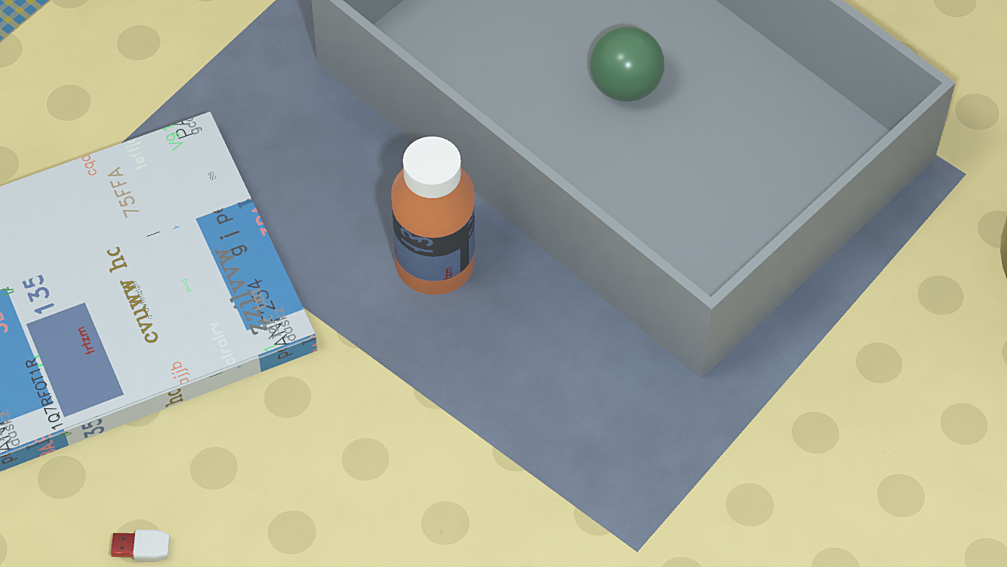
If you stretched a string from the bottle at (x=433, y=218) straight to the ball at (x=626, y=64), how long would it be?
about 0.5 feet
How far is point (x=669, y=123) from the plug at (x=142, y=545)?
about 1.3 feet
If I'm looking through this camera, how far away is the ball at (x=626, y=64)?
about 4.8 feet
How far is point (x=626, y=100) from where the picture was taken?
about 4.9 feet
